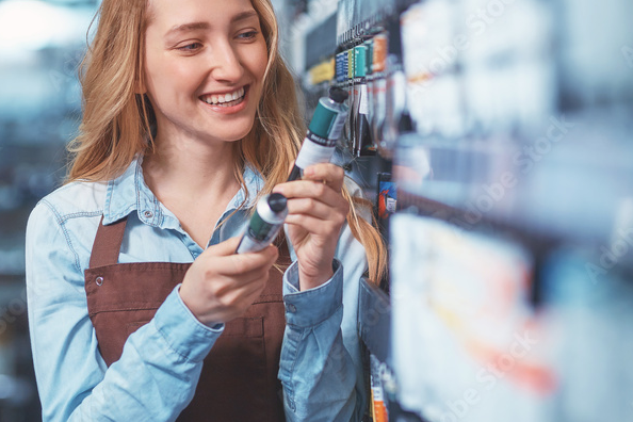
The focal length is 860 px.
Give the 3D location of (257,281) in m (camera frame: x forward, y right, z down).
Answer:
(1.22, -0.08, 0.10)

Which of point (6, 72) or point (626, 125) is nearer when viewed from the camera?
point (626, 125)

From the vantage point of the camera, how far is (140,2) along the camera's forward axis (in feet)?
4.84

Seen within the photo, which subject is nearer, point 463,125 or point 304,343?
point 463,125

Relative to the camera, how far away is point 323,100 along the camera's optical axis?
1065 mm

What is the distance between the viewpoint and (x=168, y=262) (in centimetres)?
151

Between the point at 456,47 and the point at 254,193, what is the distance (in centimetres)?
77

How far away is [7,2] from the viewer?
4.78 meters

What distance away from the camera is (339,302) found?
55.2 inches

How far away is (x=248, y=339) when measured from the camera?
149 centimetres

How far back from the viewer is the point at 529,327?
2.29 feet

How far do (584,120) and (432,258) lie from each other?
0.43 metres

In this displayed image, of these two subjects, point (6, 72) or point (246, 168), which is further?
point (6, 72)

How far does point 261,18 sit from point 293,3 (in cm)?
155

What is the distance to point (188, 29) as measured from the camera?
143cm

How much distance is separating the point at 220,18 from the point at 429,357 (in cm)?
70

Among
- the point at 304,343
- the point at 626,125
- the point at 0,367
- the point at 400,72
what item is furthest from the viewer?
the point at 0,367

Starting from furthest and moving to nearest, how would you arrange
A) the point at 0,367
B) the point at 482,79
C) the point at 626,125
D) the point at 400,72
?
the point at 0,367, the point at 400,72, the point at 482,79, the point at 626,125

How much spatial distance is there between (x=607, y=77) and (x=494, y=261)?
23cm

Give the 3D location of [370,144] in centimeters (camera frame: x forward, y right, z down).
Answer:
(145, 9, -11)

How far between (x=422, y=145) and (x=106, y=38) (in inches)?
28.7

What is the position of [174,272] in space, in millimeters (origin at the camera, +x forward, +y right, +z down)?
(1491, -239, 104)

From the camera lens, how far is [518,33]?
27.5 inches
